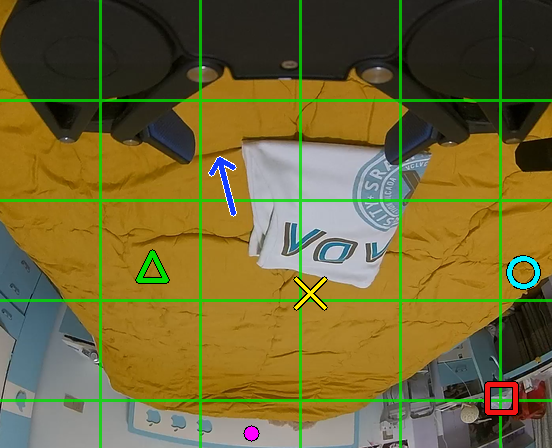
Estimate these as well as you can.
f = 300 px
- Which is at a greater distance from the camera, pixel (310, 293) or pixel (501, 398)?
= pixel (501, 398)
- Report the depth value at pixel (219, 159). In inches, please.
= 14.8
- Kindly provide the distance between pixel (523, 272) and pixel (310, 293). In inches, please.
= 21.2
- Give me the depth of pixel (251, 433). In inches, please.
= 55.8
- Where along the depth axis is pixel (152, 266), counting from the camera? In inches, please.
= 21.8
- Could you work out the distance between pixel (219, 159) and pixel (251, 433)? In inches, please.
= 66.4
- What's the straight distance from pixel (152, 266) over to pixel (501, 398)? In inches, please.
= 87.7
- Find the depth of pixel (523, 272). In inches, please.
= 20.5
